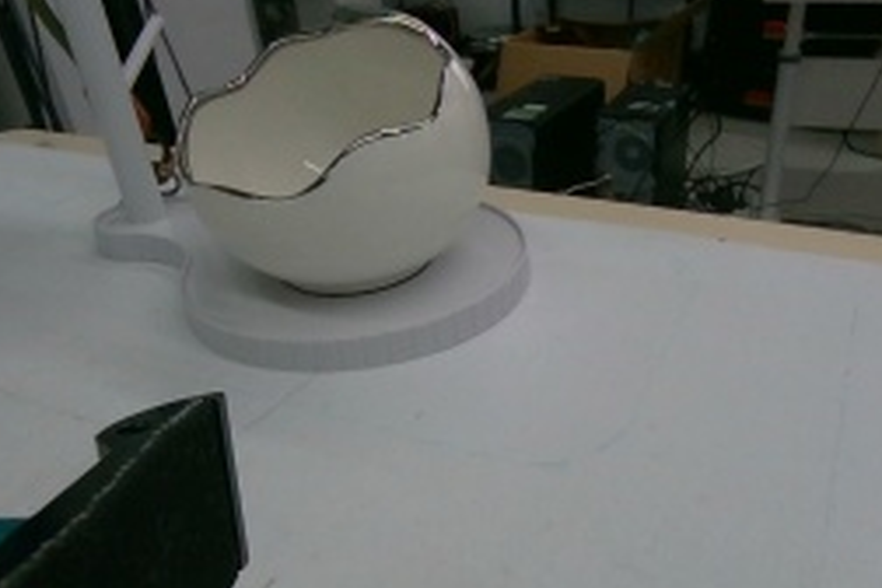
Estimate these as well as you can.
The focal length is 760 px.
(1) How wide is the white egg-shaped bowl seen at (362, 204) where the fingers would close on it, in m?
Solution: 0.120 m
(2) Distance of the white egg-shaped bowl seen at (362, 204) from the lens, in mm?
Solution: 291 mm
